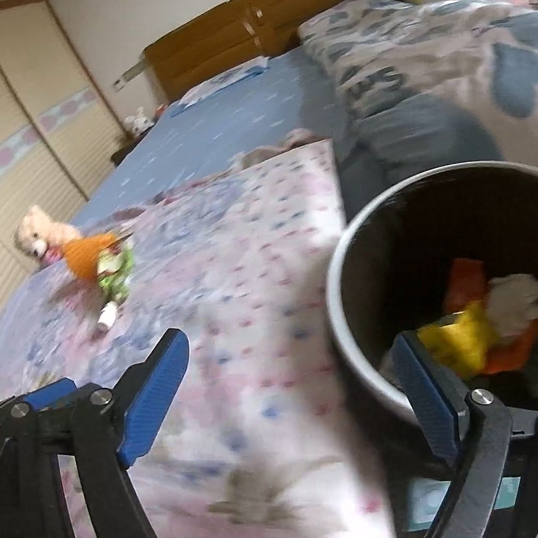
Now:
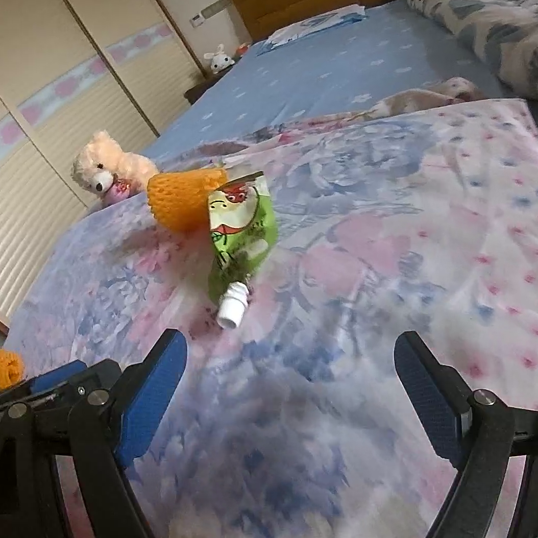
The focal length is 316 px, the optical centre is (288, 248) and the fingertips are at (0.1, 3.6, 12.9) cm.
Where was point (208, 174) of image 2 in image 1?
[102, 238]
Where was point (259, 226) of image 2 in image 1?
[123, 269]
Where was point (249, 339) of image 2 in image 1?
[117, 336]
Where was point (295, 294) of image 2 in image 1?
[142, 306]
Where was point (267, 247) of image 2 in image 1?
[129, 281]
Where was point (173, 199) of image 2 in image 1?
[81, 257]
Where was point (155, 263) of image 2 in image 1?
[75, 303]
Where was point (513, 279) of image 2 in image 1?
[252, 277]
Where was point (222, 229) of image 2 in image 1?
[104, 273]
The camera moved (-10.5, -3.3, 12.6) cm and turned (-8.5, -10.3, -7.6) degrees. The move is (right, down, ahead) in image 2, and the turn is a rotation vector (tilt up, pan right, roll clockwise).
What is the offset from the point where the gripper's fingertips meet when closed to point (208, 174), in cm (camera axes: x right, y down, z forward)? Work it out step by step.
Match in image 1: (102, 238)
Lens distortion: too large to triangulate
Depth ≈ 29.4 cm
Right of the camera ≈ -7.8 cm
Down from the camera ≈ -7.2 cm
From the fingertips = (right, down, depth) - fingertips = (-7.8, -7.2, 29.4) - (0.1, 3.6, 12.9) = (-7.9, -10.8, 16.5) cm
Between the fingers? no
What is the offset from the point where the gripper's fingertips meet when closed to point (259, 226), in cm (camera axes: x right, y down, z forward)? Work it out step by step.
Match in image 1: (123, 269)
Lens distortion: too large to triangulate
Depth ≈ 22.5 cm
Right of the camera = (x - centre x) * depth / focal length = (259 - 288) * 22.5 / 316 = -2.1 cm
Down from the camera = (y - centre y) * depth / focal length = (226 - 248) * 22.5 / 316 = -1.6 cm
From the fingertips = (right, down, depth) - fingertips = (-2.1, -1.6, 22.5) - (0.1, 3.6, 12.9) = (-2.2, -5.2, 9.6) cm
Between the fingers? no
